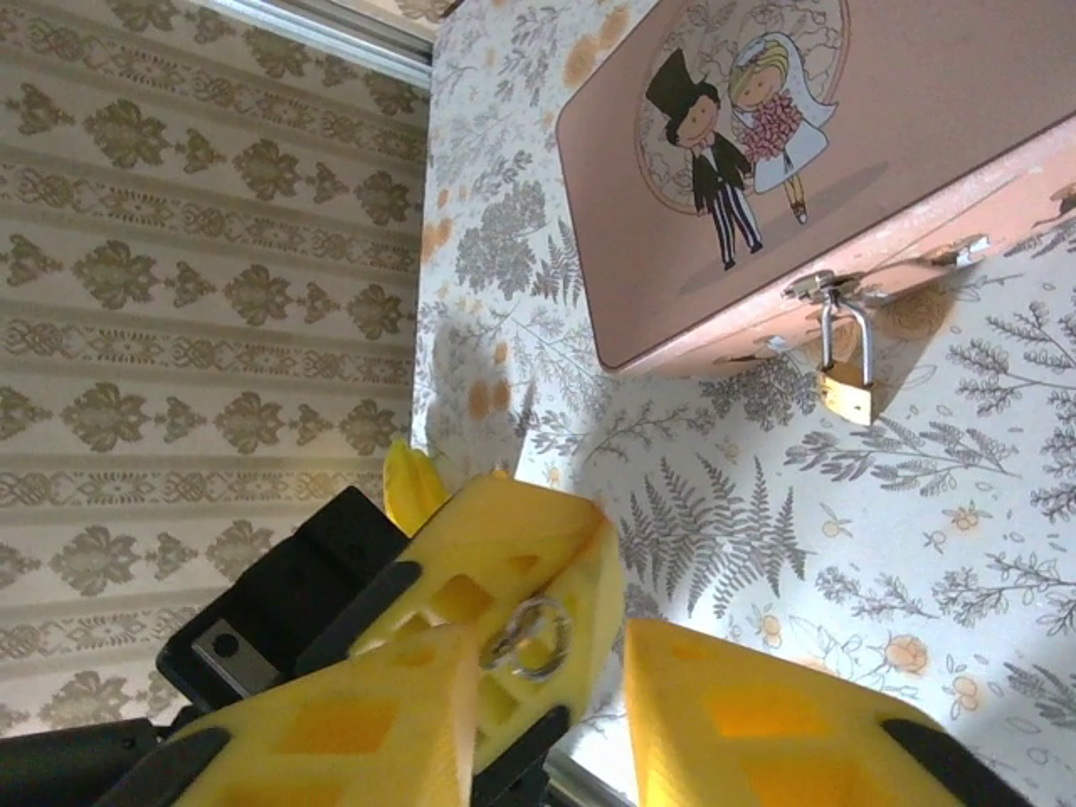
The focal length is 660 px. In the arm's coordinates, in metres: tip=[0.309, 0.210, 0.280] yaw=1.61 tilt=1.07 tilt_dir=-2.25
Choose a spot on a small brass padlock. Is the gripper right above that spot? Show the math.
Small brass padlock: at (846, 397)
Where the gripper would land: right of the picture
Gap right in the picture ≈ -0.087 m
Gap up in the picture ≈ 0.075 m
Picture right, in the arm's axes = (cos(yaw), sin(yaw)) = (cos(1.61), sin(1.61)) = (-0.039, 0.999)
Picture up, in the arm's axes = (-sin(yaw), cos(yaw)) = (-0.999, -0.039)
Move = gap right × picture right + gap up × picture up = -0.087 × (-0.039, 0.999) + 0.075 × (-0.999, -0.039) = (-0.072, -0.090) m
Goal = tip + move = (0.309, 0.210) + (-0.072, -0.090) = (0.237, 0.120) m
Distance to move = √((-0.072)² + (-0.090)²) = 0.115 m
Lined up (within 0.02 m)? 0.115 ≥ 0.02, so no
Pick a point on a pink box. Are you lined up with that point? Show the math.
Pink box: at (875, 187)
Where the gripper would land: right of the picture
Gap right in the picture ≈ -0.030 m
Gap up in the picture ≈ 0.139 m
Picture right, in the arm's axes = (cos(yaw), sin(yaw)) = (cos(1.61), sin(1.61)) = (-0.039, 0.999)
Picture up, in the arm's axes = (-sin(yaw), cos(yaw)) = (-0.999, -0.039)
Move = gap right × picture right + gap up × picture up = -0.030 × (-0.039, 0.999) + 0.139 × (-0.999, -0.039) = (-0.138, -0.035) m
Goal = tip + move = (0.309, 0.210) + (-0.138, -0.035) = (0.171, 0.175) m
Distance to move = √((-0.138)² + (-0.035)²) = 0.142 m
Lined up (within 0.02 m)? 0.142 ≥ 0.02, so no
